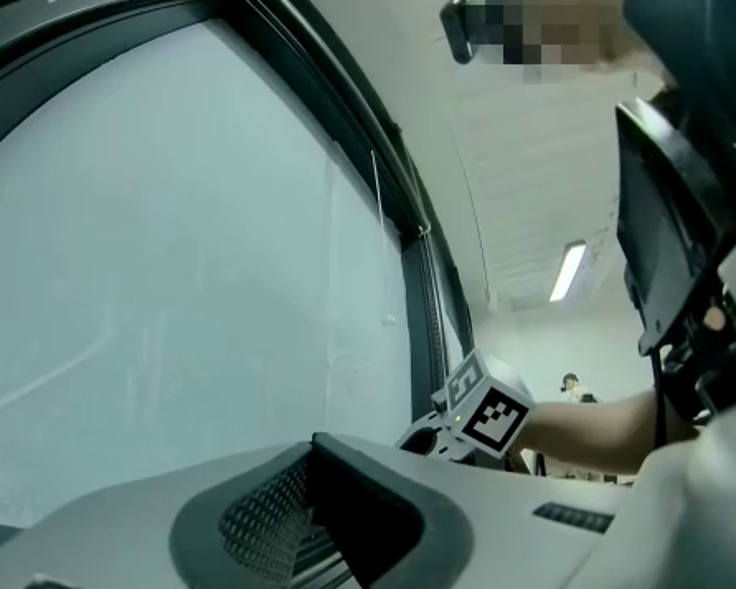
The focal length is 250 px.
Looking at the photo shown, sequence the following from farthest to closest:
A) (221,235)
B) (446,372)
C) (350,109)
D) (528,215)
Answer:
(528,215) → (446,372) → (350,109) → (221,235)

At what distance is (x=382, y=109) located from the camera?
1.267m

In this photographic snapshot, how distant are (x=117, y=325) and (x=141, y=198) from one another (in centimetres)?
10.8

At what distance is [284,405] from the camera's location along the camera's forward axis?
0.236 meters

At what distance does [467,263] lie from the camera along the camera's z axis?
2480mm

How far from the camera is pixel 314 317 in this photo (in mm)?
325

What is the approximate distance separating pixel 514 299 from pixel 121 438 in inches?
152.57

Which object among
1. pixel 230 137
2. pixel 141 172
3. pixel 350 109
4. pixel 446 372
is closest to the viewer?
pixel 141 172

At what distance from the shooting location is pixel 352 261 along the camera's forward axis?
0.479 meters

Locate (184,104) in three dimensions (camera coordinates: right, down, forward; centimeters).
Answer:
(-19.0, -22.4, 19.7)

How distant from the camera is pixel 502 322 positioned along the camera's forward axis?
10.405ft

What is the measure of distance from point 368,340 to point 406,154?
1083mm

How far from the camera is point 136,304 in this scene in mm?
127

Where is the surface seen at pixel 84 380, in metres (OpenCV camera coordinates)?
(-0.166, 0.048, 0.083)

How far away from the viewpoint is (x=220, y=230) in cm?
21.6

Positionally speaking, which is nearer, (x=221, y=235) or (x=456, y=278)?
(x=221, y=235)

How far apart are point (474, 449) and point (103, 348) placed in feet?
1.071

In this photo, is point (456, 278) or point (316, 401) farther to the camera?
point (456, 278)

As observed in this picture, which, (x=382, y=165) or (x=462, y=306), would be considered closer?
(x=382, y=165)

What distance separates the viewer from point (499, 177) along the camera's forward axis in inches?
73.73

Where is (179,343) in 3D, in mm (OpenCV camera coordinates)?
(-141, 36, 151)

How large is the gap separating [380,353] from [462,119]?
1.694 m

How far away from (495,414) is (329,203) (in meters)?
0.414
